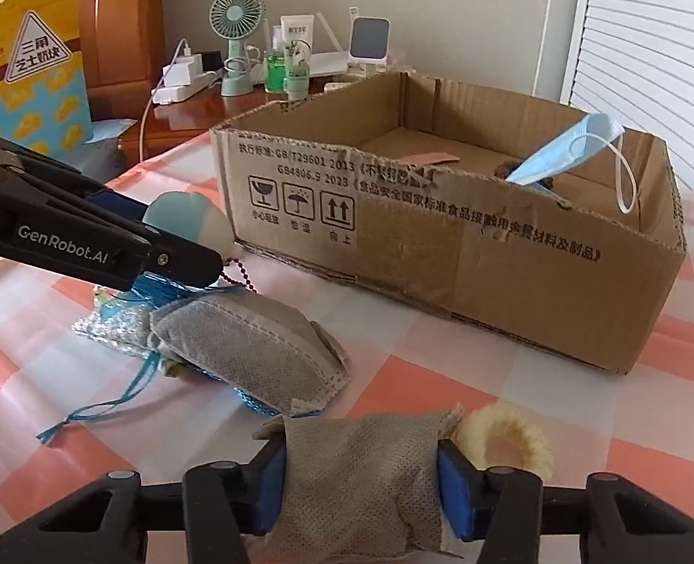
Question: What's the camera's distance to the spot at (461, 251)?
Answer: I'd estimate 0.216 metres.

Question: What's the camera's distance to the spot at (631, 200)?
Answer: I'd estimate 0.353 metres.

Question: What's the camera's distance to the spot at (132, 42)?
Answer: I'd estimate 0.764 metres.

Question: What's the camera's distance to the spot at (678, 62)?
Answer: I'd estimate 0.474 metres.

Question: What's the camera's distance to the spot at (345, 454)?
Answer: I'd estimate 0.128 metres.

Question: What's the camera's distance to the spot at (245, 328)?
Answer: I'd estimate 0.198 metres.

